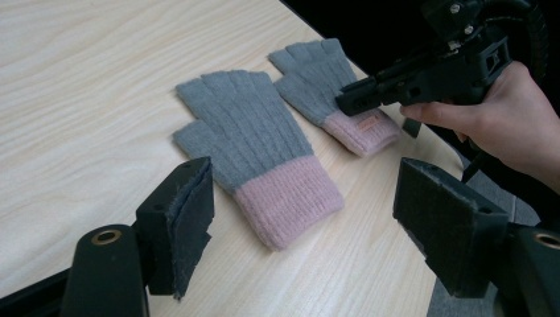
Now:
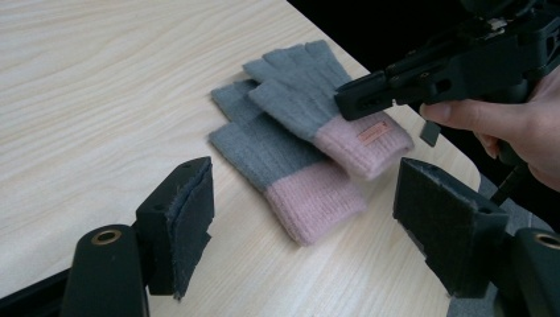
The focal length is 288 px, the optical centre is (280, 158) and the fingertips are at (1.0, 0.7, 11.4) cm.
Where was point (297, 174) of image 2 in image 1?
[269, 174]
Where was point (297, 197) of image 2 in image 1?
[269, 199]
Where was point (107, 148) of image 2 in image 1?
[56, 154]
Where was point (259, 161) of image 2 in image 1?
[227, 162]
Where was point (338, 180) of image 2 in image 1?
[314, 178]
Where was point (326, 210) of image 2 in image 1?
[300, 212]
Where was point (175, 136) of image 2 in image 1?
[134, 137]
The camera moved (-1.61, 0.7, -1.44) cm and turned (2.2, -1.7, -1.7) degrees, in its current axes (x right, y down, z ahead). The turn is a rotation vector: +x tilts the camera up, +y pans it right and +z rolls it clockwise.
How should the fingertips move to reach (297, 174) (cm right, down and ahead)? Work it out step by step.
In image 1: (269, 174)
Lens distortion: small
Without the rotation = (269, 174) rotated by (-2.2, 1.7, 1.7) degrees = (277, 185)
Shift in x = 277 - 297 = -20 px
Pixels from centre = 277 - 280 = -3 px
Depth = (focal length * move right - pixels from centre * move ahead) / shift = (288 * (-1.61) - (-3) * (-1.44)) / (-20) = (-463.68 - 4.32) / (-20) = -468 / (-20) = 23.4 cm
Right of the camera = (x - centre x) * depth / focal length = (297 - 280) * 23.4 / 288 = 1.4 cm
Down from the camera = (y - centre y) * depth / focal length = (174 - 158) * 23.4 / 288 = 1.3 cm
From the fingertips = (right, down, depth) - fingertips = (1.4, 1.3, 23.4) - (1.0, 0.7, 11.4) = (0.4, 0.6, 12.0) cm
Between the fingers? no
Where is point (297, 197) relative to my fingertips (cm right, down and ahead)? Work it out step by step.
In image 1: (269, 199)
Lens distortion: small
Without the rotation = (269, 199) rotated by (-2.2, 1.7, 1.7) degrees = (276, 210)
Shift in x = 276 - 297 = -21 px
Pixels from centre = 276 - 280 = -4 px
Depth = (focal length * move right - pixels from centre * move ahead) / shift = (288 * (-1.61) - (-4) * (-1.44)) / (-21) = (-463.68 - 5.76) / (-21) = -469.44 / (-21) = 22.4 cm
Right of the camera = (x - centre x) * depth / focal length = (297 - 280) * 22.4 / 288 = 1.3 cm
Down from the camera = (y - centre y) * depth / focal length = (197 - 158) * 22.4 / 288 = 3.0 cm
From the fingertips = (right, down, depth) - fingertips = (1.3, 3.0, 22.4) - (1.0, 0.7, 11.4) = (0.3, 2.3, 11.0) cm
Between the fingers? no
